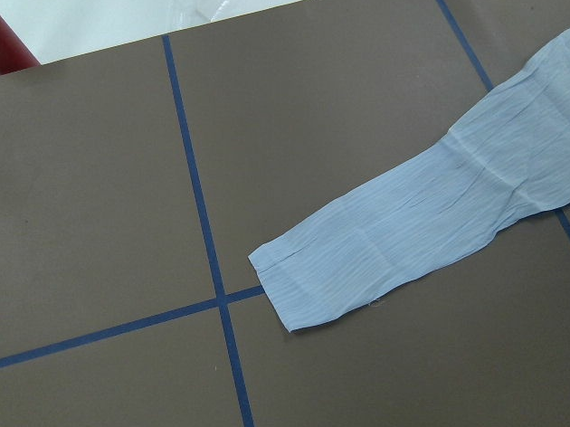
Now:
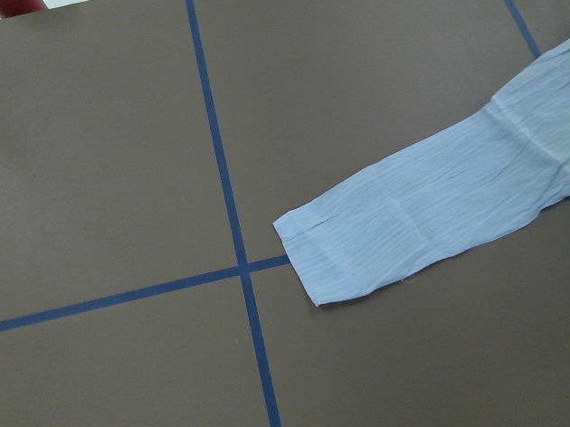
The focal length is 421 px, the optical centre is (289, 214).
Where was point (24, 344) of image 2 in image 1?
[18, 379]
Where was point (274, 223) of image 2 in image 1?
[249, 257]
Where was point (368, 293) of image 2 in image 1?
[337, 317]
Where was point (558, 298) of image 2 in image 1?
[516, 315]
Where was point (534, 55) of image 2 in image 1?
[486, 89]
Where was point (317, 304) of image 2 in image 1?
[289, 330]
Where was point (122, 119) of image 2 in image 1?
[107, 165]
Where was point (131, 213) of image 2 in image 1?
[116, 252]
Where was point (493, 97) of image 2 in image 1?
[449, 129]
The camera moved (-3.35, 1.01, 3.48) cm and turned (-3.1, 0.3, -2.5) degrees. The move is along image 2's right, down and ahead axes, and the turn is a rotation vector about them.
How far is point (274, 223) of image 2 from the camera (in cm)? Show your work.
Same point in image 1: (249, 257)
Lens distortion: small
Corrected for the turn = (249, 257) rotated by (3.1, -0.3, 2.5) degrees = (246, 232)
Shift in x = 246 - 274 = -28 px
Pixels from centre = 246 - 289 = -43 px
Depth = (focal length · move right - pixels from centre · move ahead) / shift = (421 · (-3.35) - (-43) · 3.48) / (-28) = (-1410.35 - (-149.64)) / (-28) = -1260.71 / (-28) = 45.0 cm
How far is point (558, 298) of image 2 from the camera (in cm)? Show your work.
Same point in image 1: (516, 315)
Lens distortion: small
Corrected for the turn = (516, 315) rotated by (3.1, -0.3, 2.5) degrees = (506, 301)
Shift in x = 506 - 558 = -52 px
Pixels from centre = 506 - 289 = 217 px
Depth = (focal length · move right - pixels from centre · move ahead) / shift = (421 · (-3.35) - 217 · 3.48) / (-52) = (-1410.35 - 755.16) / (-52) = -2165.51 / (-52) = 41.6 cm
